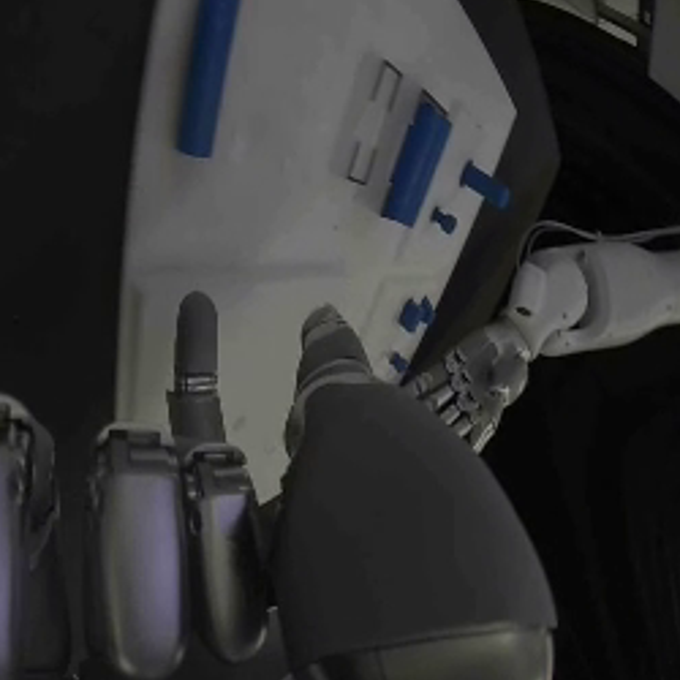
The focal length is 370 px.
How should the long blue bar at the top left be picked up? Grip it gently across its narrow sides and lift it straight up so it doesn't tip.
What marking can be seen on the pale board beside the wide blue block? There is a narrow rectangular shape with dark edges on the board.
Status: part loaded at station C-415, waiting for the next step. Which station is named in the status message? C-415
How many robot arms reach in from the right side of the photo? One
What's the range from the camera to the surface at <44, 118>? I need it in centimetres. ~8.8 cm
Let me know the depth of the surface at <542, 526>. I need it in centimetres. ~86.4 cm
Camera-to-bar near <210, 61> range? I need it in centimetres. ~11.0 cm
